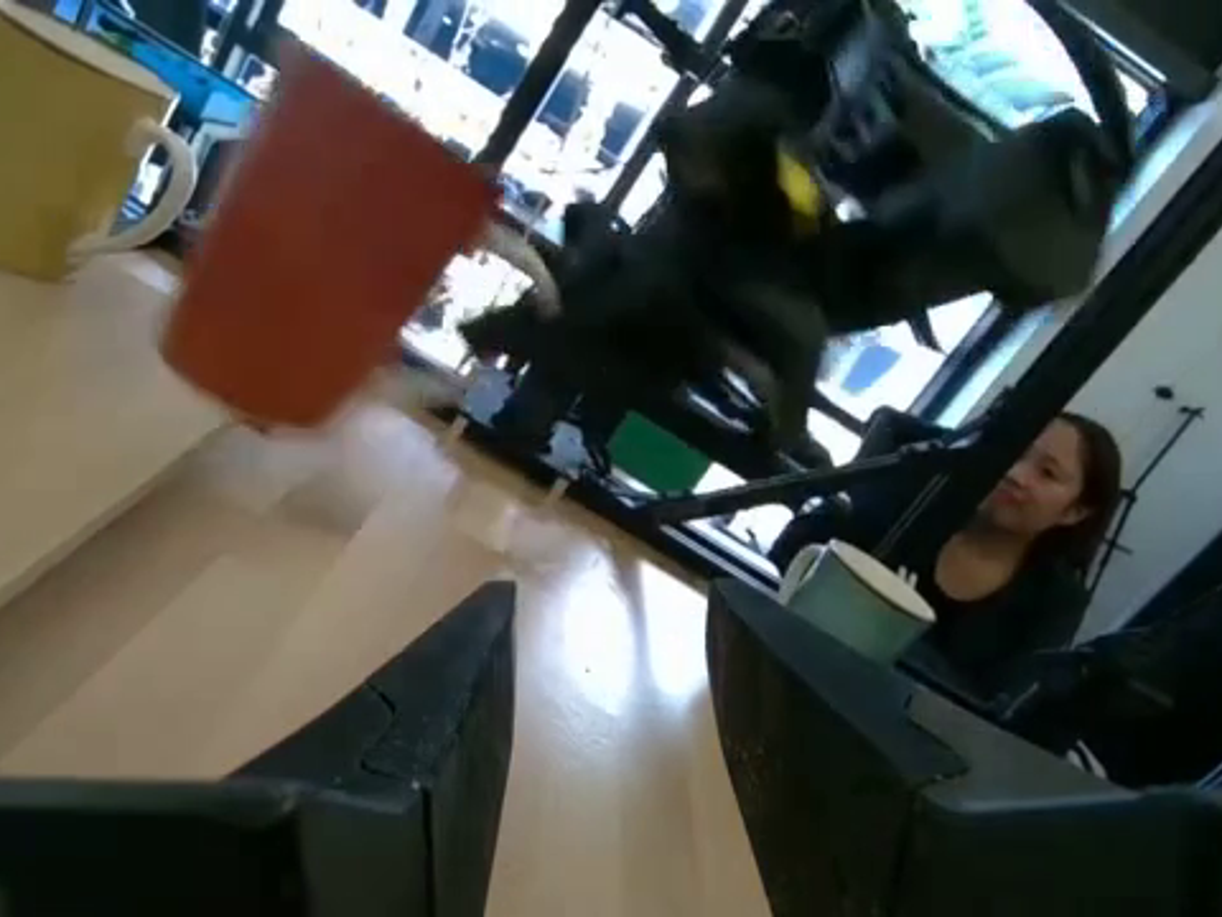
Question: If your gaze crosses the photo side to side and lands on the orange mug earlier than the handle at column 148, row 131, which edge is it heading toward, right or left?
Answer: left

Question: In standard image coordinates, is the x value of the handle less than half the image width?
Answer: yes

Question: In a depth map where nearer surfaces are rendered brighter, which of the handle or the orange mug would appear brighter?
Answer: the orange mug

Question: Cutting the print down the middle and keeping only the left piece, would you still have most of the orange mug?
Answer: yes

